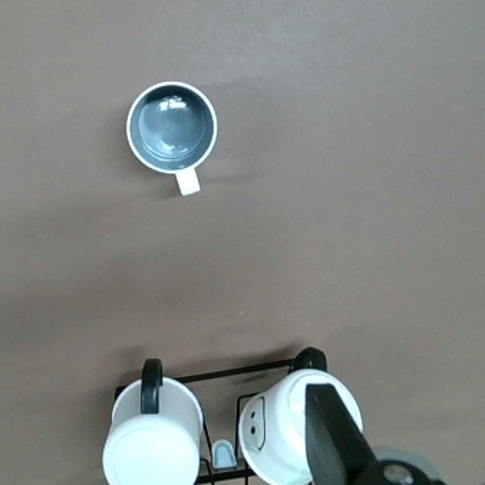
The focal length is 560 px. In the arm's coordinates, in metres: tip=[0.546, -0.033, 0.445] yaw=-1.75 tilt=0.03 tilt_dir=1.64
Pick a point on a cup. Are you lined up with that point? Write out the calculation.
Cup: at (151, 457)
Going straight down, the gripper lands at: (175, 197)
Error right in the picture: about -0.022 m
Error up in the picture: about -0.217 m
Picture right, in the arm's axes = (cos(yaw), sin(yaw)) = (cos(-1.75), sin(-1.75)) = (-0.178, -0.984)
Picture up, in the arm's axes = (-sin(yaw), cos(yaw)) = (0.984, -0.178)
Move = error right * picture right + error up * picture up = -0.022 * (-0.178, -0.984) + (-0.217) * (0.984, -0.178) = (-0.210, 0.060) m
Target = tip + move = (0.546, -0.033) + (-0.210, 0.060) = (0.336, 0.027) m
Length of the move = sqrt((-0.210)^2 + 0.060^2) = 0.218 m
Lined up (within 0.02 m)? 0.218 >= 0.02, so no
